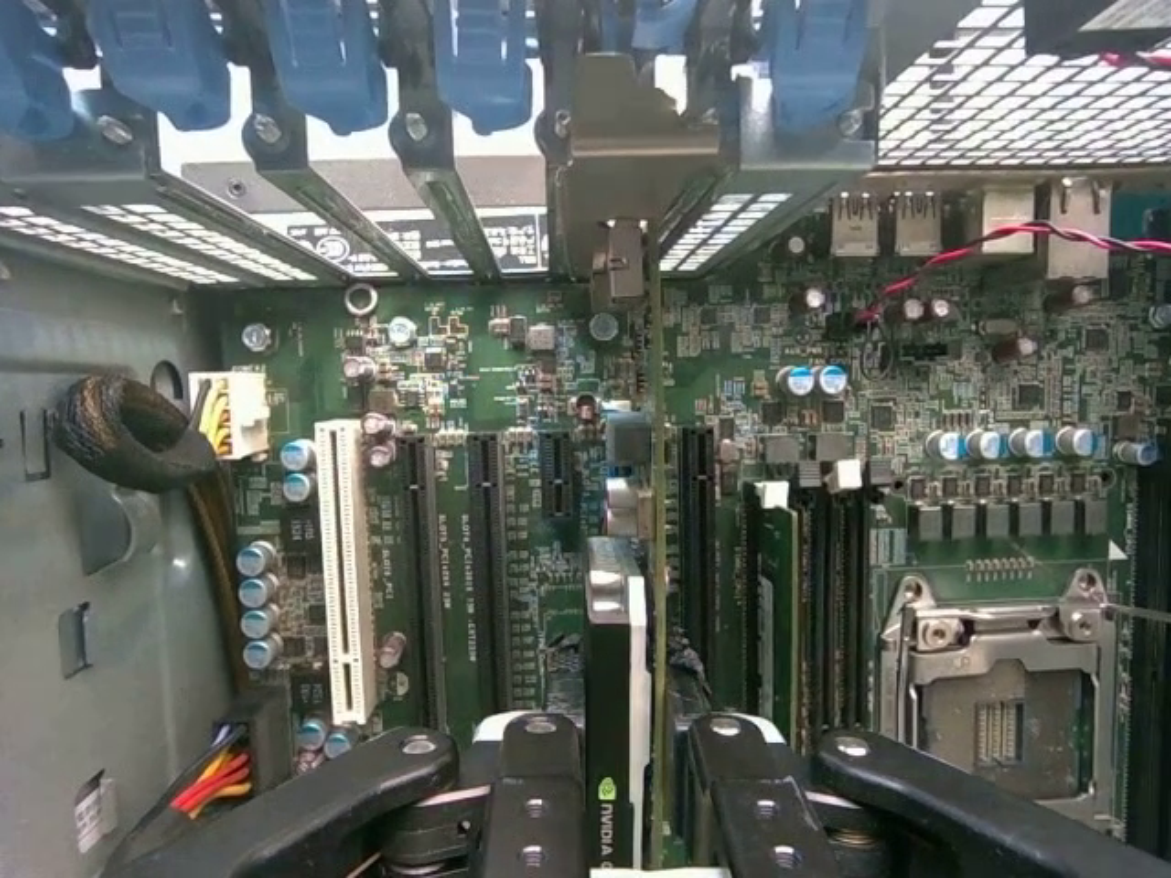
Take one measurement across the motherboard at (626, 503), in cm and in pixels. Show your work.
Actual size: about 27.5 cm
Edge pixels: (233, 473), (1132, 543)
Size in the image = sqrt((1132 - 233)^2 + (543 - 473)^2) = 902 px
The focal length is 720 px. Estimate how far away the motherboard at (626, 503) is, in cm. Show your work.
Distance = focal length * actual size / size in the image = 720 * 27.5 / 902 = 22.0 cm
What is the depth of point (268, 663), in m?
0.207
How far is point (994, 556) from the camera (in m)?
0.221
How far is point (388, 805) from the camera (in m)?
0.088
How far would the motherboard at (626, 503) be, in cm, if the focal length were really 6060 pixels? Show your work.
Distance = focal length * actual size / size in the image = 6060 * 27.5 / 902 = 184.8 cm
